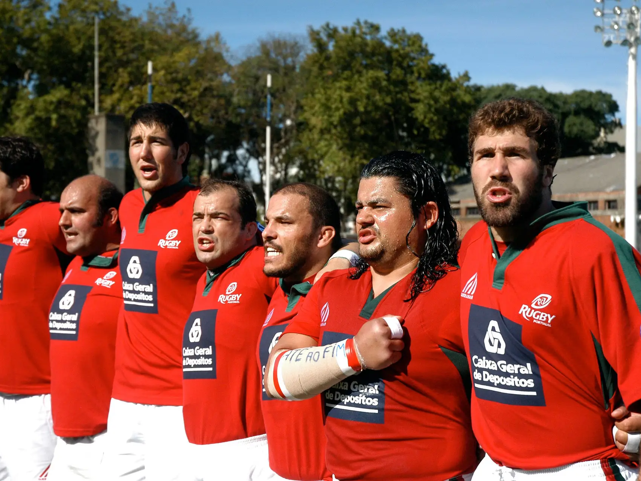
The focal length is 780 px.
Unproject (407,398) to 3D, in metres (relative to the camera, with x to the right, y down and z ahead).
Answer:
(0.33, 0.59, 2.96)

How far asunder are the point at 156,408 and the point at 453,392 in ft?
7.71

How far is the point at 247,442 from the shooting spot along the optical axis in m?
4.19

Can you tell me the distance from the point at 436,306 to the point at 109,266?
10.1 ft

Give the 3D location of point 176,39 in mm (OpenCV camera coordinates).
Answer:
(-6995, -9779, 38045)

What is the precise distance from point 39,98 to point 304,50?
2179 cm

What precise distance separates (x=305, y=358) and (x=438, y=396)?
1.72ft

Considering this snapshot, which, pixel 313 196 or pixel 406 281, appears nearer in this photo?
pixel 406 281

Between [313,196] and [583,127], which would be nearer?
[313,196]

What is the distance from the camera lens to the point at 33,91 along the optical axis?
3074 cm

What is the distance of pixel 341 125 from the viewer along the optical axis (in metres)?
37.2

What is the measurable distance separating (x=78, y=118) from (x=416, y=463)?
29.0 metres

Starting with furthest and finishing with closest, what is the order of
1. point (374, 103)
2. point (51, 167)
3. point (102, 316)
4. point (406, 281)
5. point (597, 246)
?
point (374, 103) > point (51, 167) > point (102, 316) > point (406, 281) > point (597, 246)

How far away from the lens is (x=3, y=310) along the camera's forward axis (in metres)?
5.71

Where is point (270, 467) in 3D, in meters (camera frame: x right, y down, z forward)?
(-0.26, 1.16, 4.01)

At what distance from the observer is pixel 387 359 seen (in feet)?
9.25

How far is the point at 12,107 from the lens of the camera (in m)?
29.0

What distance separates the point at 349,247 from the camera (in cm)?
393

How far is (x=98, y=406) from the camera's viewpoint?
5261 mm

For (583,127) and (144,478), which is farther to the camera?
(583,127)

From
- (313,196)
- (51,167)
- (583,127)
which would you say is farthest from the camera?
(583,127)

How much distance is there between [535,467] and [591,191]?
31.0m

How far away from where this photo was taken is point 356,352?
2.84 meters
